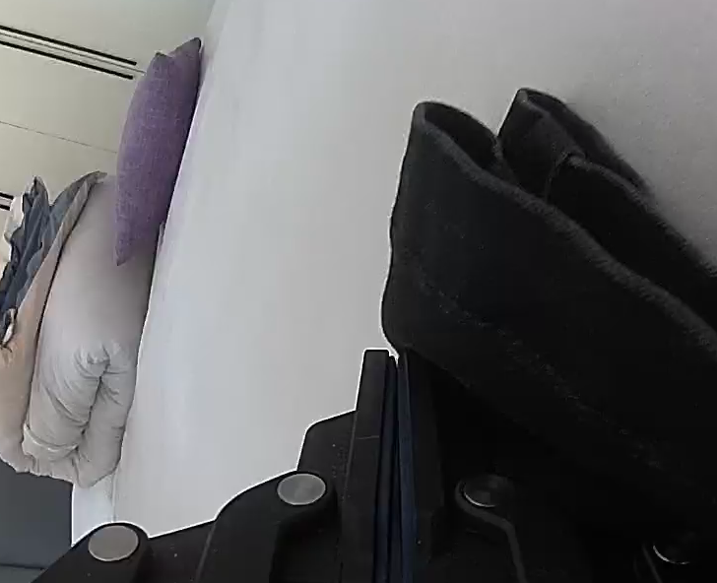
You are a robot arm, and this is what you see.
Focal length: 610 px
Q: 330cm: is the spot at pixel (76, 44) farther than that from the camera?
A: no
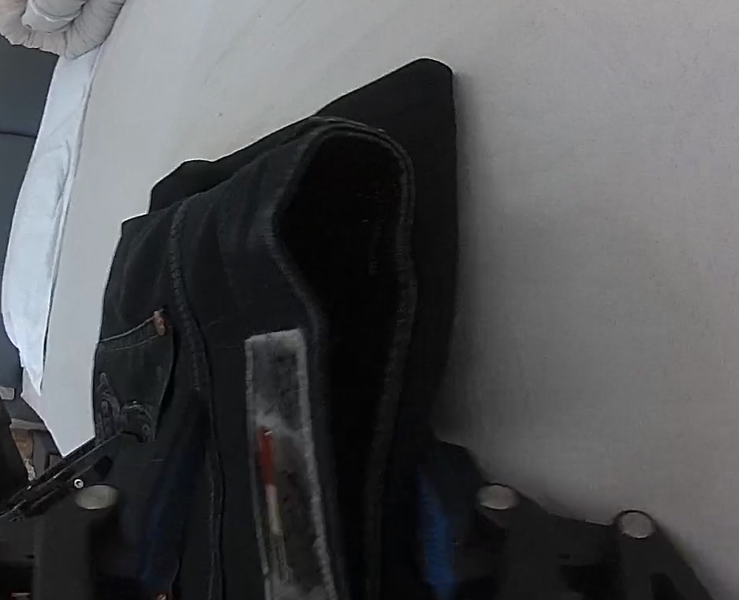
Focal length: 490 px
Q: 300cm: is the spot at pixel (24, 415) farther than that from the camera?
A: no
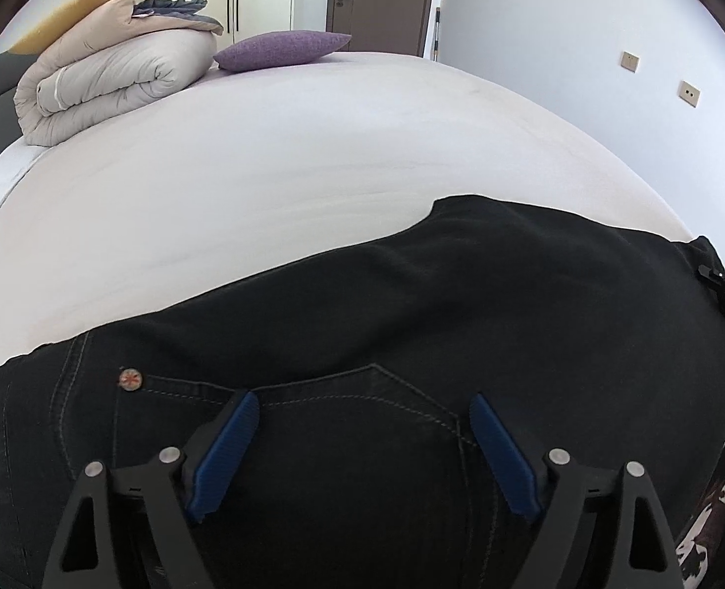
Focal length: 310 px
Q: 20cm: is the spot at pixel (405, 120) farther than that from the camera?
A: yes
